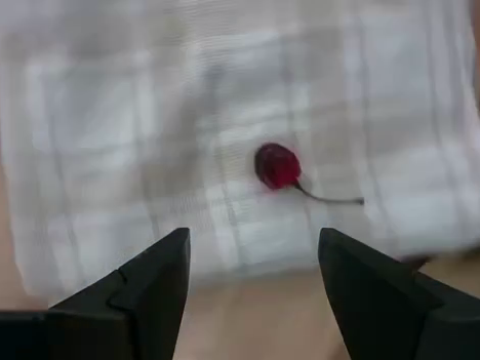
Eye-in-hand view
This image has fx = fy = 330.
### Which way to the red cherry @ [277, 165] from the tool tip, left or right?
right

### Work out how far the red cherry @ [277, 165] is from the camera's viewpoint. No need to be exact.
about 6 inches

